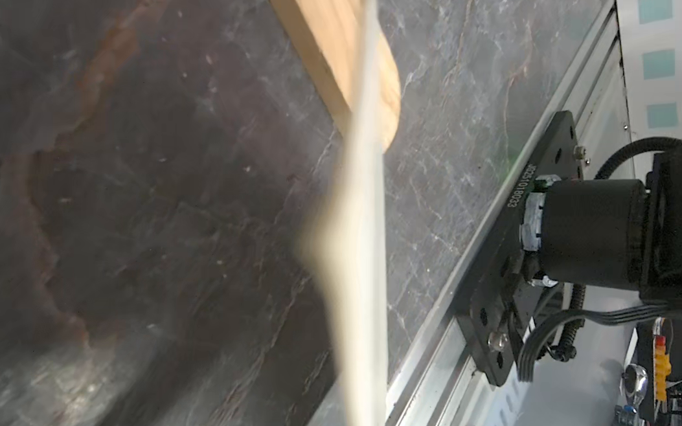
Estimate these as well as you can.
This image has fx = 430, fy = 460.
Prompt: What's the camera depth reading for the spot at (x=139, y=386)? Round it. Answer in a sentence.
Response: From where the picture was taken, the spot at (x=139, y=386) is about 11 cm away.

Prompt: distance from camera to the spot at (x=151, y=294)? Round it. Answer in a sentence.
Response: Along the camera's viewing axis, the spot at (x=151, y=294) is 11 cm out.

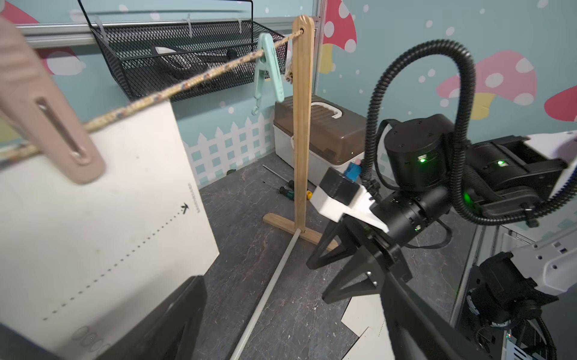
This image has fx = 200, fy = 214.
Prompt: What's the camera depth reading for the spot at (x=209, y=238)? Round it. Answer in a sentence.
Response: From where the picture was taken, the spot at (x=209, y=238) is about 19 cm away.

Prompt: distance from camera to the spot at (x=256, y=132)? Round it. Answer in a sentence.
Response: Along the camera's viewing axis, the spot at (x=256, y=132) is 81 cm out.

